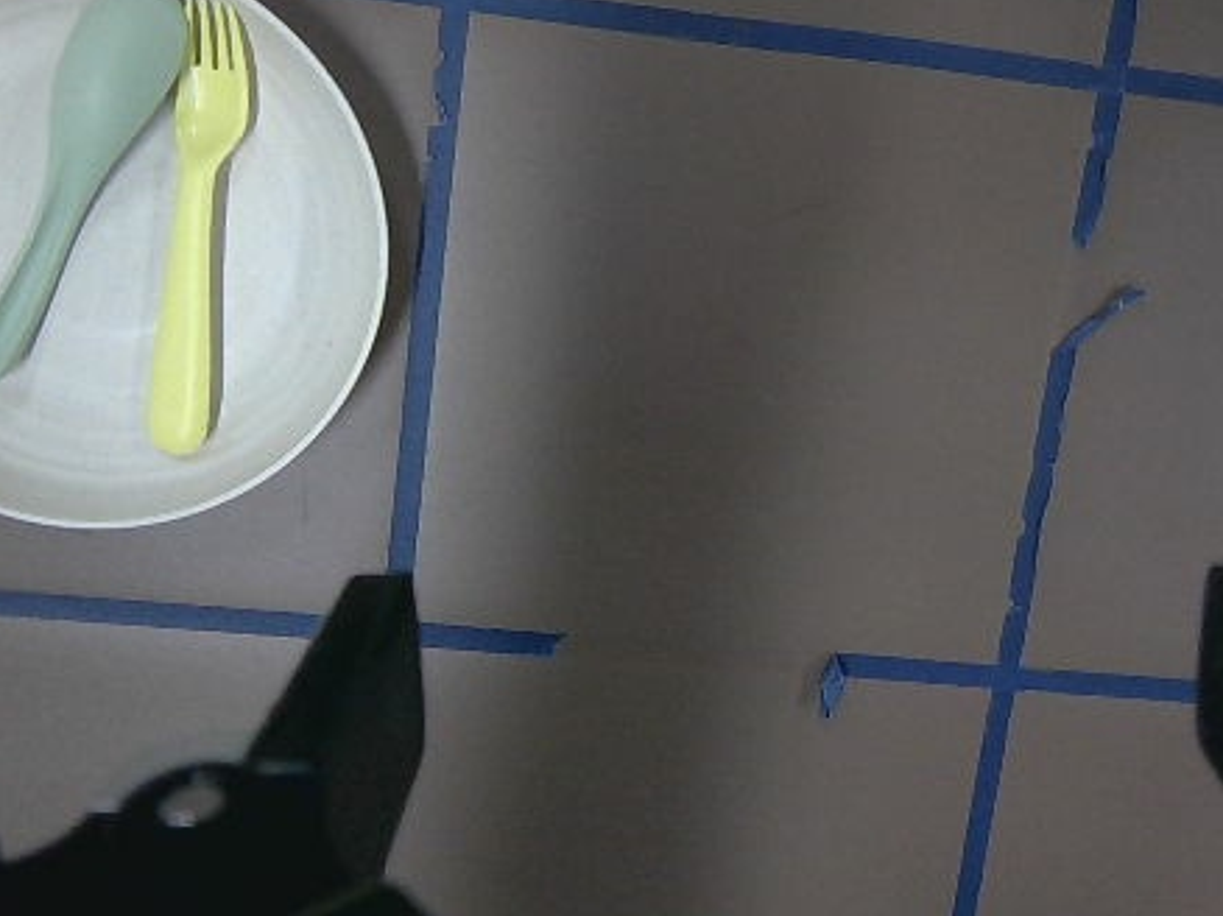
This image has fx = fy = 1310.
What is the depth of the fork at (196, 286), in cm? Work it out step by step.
Physical span ~ 15.9 cm
Edge pixels: (181, 454), (222, 4)
Span in pixels = sqrt((222 - 181)**2 + (454 - 4)**2) = 452 px
Depth = focal length * physical span / span in pixels = 1310 * 15.9 / 452 = 46.1 cm
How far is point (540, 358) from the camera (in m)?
0.480
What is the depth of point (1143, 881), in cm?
54.1
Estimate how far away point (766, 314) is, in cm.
48.4
